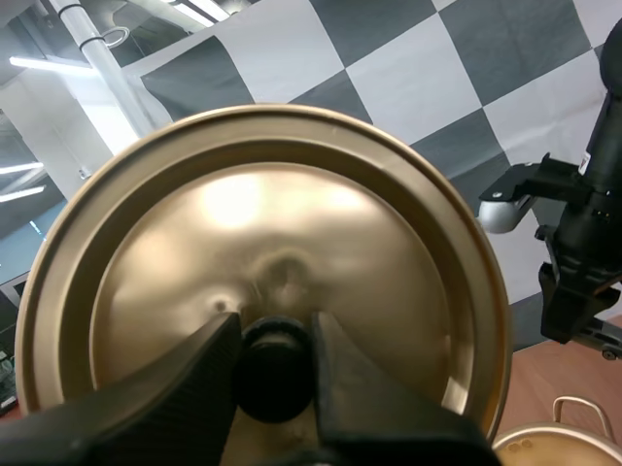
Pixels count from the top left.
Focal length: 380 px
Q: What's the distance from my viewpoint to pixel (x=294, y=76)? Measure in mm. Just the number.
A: 619
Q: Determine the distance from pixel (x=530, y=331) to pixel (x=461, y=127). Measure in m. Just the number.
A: 0.355
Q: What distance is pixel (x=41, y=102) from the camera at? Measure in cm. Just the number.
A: 393.5
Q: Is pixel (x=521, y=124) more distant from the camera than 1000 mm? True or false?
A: False
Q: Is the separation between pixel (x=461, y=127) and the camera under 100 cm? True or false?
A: True
